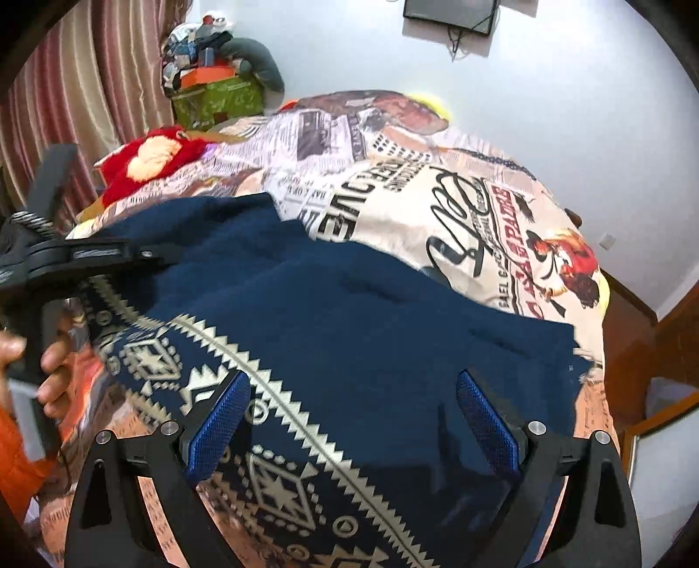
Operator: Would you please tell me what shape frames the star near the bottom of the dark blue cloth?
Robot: The star is framed by a diamond shape.
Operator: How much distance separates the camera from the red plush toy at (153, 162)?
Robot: 42.0 centimetres
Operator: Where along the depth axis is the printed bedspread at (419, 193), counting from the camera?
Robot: 30.5 centimetres
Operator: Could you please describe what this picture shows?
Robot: A gripper with two blue-padded fingers is held over a bed with a dark blue patterned cloth spread on a printed cover, while a hand holds another black device at the left.
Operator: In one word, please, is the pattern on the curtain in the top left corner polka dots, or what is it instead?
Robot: Stripes
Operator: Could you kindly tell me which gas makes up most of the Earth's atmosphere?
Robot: Nitrogen gas
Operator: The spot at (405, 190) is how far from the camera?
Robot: 30.7 centimetres
